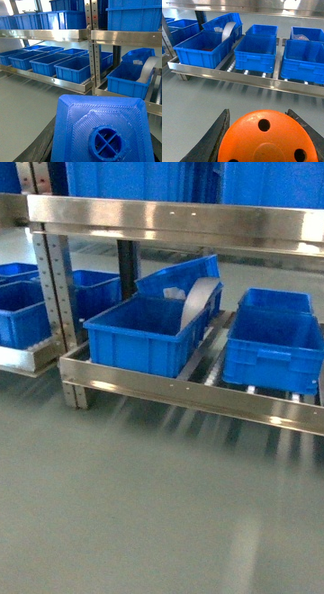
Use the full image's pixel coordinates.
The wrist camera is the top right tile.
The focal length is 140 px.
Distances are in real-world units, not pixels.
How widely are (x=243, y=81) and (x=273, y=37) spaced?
1.880ft

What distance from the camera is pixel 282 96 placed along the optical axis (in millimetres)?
1364

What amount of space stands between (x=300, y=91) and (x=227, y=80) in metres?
0.583

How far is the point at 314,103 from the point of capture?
1.284 metres

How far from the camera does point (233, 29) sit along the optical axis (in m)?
1.497

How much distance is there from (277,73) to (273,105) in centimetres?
36.5

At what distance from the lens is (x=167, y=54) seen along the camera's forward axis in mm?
1348

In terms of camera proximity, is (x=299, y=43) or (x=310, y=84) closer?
(x=310, y=84)

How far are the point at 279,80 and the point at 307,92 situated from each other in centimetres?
23.2

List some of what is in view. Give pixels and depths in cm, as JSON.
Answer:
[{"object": "orange cap", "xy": [267, 142], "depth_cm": 6.1}]

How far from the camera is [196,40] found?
138.9 centimetres

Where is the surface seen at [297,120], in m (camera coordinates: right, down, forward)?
(0.033, 0.024, 0.081)

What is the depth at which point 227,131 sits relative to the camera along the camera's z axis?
0.064 meters

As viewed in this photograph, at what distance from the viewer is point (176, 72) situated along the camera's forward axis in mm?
1261

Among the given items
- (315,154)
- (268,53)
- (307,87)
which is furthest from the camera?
(268,53)

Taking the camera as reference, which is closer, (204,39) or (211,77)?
(211,77)

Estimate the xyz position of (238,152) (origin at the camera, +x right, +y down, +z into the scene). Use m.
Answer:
(-0.002, 0.032, 0.060)

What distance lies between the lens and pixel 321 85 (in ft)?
3.492
